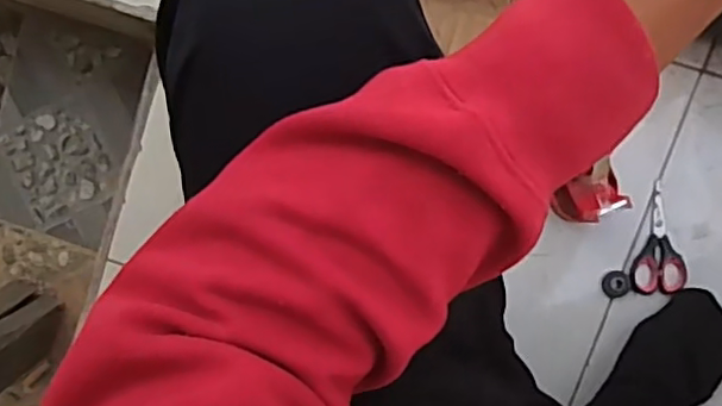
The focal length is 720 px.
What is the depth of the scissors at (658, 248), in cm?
77.2
